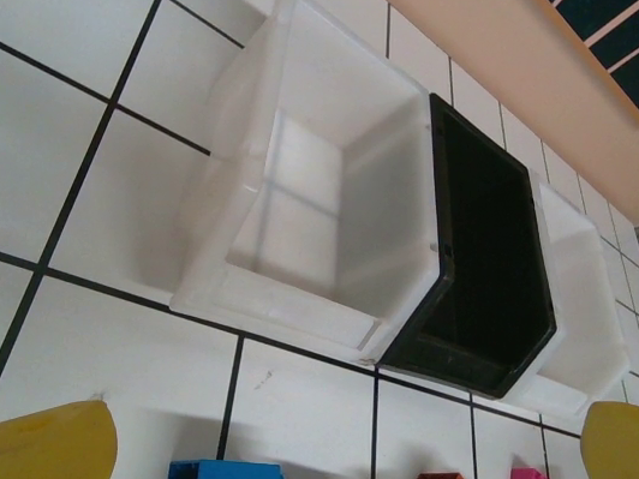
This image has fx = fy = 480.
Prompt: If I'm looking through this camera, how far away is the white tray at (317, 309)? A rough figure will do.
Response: 24 cm.

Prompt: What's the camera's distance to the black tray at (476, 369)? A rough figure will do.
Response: 31 cm.

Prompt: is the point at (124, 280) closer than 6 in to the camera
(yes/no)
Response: No.

